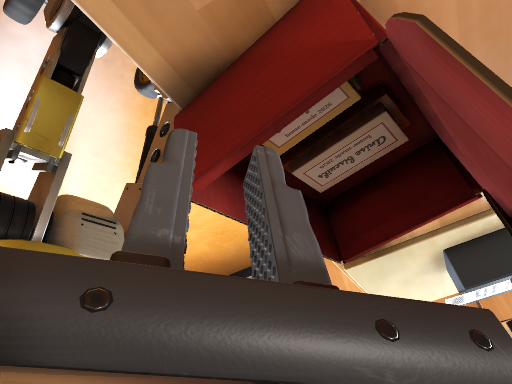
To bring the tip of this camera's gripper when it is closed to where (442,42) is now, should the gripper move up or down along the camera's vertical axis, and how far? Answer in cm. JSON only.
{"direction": "up", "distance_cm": 2.6}

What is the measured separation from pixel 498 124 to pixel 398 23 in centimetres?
5.1

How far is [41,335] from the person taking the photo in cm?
4.9

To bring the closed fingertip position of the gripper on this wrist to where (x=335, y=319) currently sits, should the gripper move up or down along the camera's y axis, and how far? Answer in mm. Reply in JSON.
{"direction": "down", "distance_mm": 36}

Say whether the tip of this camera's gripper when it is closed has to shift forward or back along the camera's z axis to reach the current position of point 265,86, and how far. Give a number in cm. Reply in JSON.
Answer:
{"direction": "forward", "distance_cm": 8.2}

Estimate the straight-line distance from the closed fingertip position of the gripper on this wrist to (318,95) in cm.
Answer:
8.4

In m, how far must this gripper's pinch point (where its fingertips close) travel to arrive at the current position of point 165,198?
0.053

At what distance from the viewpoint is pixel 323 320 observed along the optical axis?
2.55 inches

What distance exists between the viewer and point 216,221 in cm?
211.0

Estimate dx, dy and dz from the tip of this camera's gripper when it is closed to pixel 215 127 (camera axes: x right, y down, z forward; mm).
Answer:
(-14, -31, 104)

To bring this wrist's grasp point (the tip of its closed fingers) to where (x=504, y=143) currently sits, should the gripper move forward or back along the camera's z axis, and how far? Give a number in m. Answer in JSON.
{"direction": "back", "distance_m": 0.037}

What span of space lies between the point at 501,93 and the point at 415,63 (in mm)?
86

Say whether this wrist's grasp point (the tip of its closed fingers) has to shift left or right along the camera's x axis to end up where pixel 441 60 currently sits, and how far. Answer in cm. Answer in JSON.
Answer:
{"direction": "right", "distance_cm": 7.0}

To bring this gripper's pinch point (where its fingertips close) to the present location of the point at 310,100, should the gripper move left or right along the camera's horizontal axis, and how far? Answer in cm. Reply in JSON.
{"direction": "right", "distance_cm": 4.5}

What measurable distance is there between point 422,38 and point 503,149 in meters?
0.047

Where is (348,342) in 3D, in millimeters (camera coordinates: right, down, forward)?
(16, 26, 62)

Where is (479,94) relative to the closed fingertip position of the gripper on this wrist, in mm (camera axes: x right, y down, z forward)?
(74, -13, -53)

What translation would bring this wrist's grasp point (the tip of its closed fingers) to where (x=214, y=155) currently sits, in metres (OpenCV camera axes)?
(-0.013, -0.011, 0.093)

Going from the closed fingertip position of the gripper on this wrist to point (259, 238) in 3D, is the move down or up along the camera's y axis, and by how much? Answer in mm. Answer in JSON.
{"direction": "down", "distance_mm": 28}

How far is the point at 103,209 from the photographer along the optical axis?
66.5 centimetres
